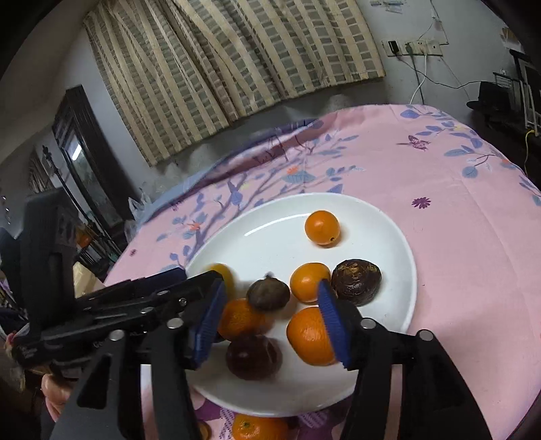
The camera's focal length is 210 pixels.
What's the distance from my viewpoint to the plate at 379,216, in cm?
19.3 centimetres
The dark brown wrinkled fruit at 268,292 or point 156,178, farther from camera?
Point 156,178
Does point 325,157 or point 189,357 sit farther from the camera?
Point 325,157
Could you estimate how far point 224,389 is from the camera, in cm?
13.2 centimetres
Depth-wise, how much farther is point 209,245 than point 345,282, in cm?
11.9 centimetres
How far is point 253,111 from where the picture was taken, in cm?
85.3 centimetres
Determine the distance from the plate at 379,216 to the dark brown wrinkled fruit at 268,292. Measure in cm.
13.4 centimetres
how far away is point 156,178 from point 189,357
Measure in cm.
155.7 centimetres
